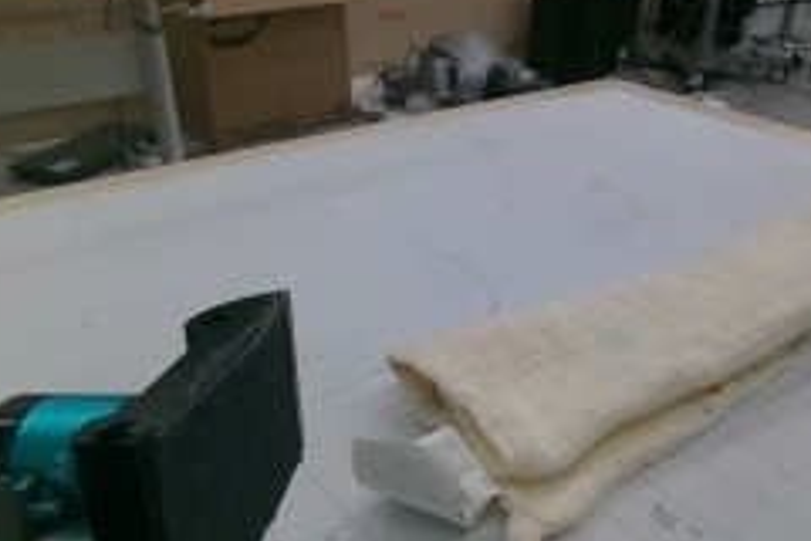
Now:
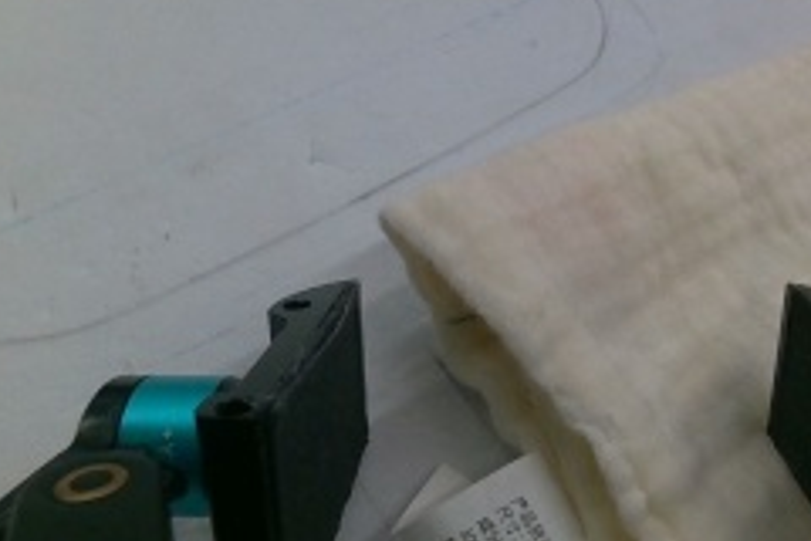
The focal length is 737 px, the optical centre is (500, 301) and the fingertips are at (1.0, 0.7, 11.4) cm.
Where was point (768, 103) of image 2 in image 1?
[562, 311]
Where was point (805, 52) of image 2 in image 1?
[584, 293]
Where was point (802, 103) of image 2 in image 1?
[579, 310]
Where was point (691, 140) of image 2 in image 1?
[522, 324]
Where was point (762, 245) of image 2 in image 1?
[560, 362]
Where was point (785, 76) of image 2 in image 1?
[571, 301]
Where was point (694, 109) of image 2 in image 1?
[529, 320]
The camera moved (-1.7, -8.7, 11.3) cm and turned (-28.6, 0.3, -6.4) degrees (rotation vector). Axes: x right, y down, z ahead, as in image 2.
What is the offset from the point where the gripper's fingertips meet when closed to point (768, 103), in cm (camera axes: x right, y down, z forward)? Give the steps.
In image 1: (562, 311)
Lens distortion: small
Corrected for the turn = (562, 311) rotated by (28.6, -0.3, 6.4) degrees = (587, -79)
Shift in y = -79 − 103 = -182 px
Pixels from centre = -79 − 301 = -380 px
Depth = (focal length × move down − pixels from centre × move ahead) / shift = (737 × (-8.7) − (-380) × 11.3) / (-182) = (-6411.9 − (-4294)) / (-182) = -2117.9 / (-182) = 11.6 cm
Right of the camera = (x − centre x) × depth / focal length = (768 − 500) × 11.6 / 737 = 4.2 cm
Down from the camera = (y − centre y) × depth / focal length = (103 − 301) × 11.6 / 737 = -3.1 cm
From the fingertips = (right, down, depth) − fingertips = (4.2, -3.1, 11.6) − (1.0, 0.7, 11.4) = (3.2, -3.8, 0.2) cm
Would closing now pinch that exact spot? no
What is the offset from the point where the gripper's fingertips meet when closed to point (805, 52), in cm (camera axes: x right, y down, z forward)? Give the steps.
In image 1: (584, 293)
Lens distortion: small
Corrected for the turn = (584, 293) rotated by (28.6, -0.3, 6.4) degrees = (615, -99)
Shift in x = 615 − 805 = -190 px
Pixels from centre = 615 − 500 = 115 px
Depth = (focal length × move right − pixels from centre × move ahead) / shift = (737 × (-1.7) − 115 × 11.3) / (-190) = (-1252.9 − 1299.5) / (-190) = -2552.4 / (-190) = 13.4 cm
Right of the camera = (x − centre x) × depth / focal length = (805 − 500) × 13.4 / 737 = 5.5 cm
Down from the camera = (y − centre y) × depth / focal length = (52 − 301) × 13.4 / 737 = -4.5 cm
From the fingertips = (right, down, depth) − fingertips = (5.5, -4.5, 13.4) − (1.0, 0.7, 11.4) = (4.5, -5.2, 2.0) cm
Would closing now pinch that exact spot? no
